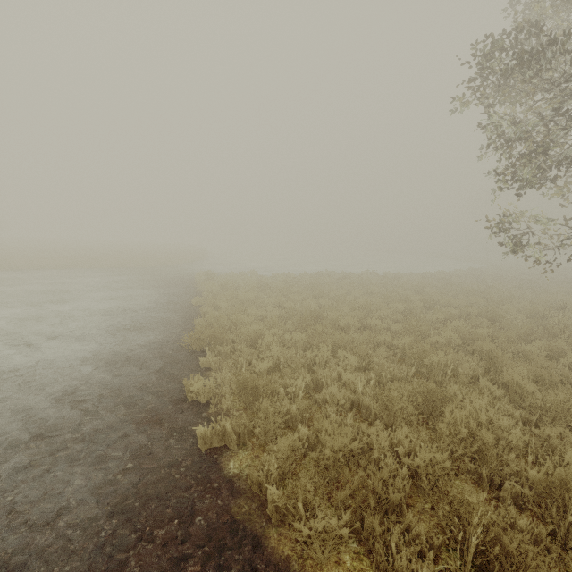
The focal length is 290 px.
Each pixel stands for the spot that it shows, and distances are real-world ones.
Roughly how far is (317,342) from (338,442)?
368 cm

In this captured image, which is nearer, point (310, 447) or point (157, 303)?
point (310, 447)

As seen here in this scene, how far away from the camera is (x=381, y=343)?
744 centimetres

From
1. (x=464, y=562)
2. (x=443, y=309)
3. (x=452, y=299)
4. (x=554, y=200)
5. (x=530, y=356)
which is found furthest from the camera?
(x=554, y=200)

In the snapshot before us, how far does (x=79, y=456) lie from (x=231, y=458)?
6.45 ft

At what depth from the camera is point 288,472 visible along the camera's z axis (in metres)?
3.32

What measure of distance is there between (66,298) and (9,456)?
33.4ft

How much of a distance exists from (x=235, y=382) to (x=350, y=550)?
2726mm

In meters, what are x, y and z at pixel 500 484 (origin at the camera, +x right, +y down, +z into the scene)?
(2.58, 2.40, 3.45)

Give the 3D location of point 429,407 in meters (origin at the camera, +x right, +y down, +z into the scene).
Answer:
(2.29, 1.94, 4.57)

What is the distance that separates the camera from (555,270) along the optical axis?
103ft

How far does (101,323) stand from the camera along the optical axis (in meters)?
8.99

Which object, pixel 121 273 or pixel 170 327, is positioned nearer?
pixel 170 327

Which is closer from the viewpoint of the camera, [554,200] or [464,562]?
[464,562]

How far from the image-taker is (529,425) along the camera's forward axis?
15.0 ft

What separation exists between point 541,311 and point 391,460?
11.3 metres

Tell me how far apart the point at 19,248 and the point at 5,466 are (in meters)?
32.7

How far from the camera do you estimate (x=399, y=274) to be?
20859 millimetres

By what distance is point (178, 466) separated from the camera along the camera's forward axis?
358 cm

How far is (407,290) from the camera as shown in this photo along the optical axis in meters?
14.2

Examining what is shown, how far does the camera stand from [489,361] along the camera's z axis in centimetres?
600

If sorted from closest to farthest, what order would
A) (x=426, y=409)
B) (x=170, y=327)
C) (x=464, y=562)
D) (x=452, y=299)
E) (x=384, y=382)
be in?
(x=464, y=562) → (x=426, y=409) → (x=384, y=382) → (x=170, y=327) → (x=452, y=299)
